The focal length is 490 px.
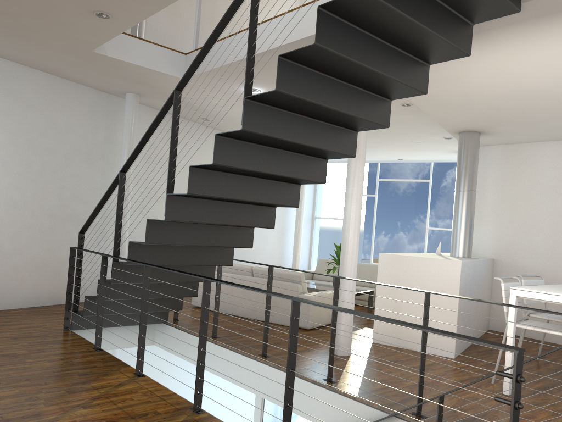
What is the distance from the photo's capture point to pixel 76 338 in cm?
390

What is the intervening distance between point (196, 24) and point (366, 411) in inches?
154

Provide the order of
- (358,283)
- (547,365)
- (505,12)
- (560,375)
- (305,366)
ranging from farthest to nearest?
(358,283), (547,365), (560,375), (305,366), (505,12)

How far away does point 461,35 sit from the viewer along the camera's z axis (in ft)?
8.23

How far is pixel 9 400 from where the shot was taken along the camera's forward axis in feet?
8.32

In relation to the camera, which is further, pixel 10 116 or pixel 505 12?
pixel 10 116

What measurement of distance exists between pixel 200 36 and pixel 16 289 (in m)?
3.10

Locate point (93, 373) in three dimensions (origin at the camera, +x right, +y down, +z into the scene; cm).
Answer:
(-118, 94, 307)

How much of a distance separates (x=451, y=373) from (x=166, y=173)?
4342 millimetres

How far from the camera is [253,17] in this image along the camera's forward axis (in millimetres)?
2537

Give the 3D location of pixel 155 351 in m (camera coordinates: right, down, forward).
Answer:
(-1.66, 1.68, 6.41)

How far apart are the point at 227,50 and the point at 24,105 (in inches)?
85.1

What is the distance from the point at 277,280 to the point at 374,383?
6.68ft

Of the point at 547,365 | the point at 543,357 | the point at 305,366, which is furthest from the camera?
the point at 543,357

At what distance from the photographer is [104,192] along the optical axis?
5661 mm

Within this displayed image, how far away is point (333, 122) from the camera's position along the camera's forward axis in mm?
2913

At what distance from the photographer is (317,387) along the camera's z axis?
324 centimetres

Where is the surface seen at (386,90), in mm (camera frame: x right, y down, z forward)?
(595, -754, 2753)

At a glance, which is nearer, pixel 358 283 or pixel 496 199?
pixel 496 199

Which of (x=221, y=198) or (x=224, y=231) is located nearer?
(x=221, y=198)

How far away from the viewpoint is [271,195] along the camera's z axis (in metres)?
3.32

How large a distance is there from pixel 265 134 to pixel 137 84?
122 inches

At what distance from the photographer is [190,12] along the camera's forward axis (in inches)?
263
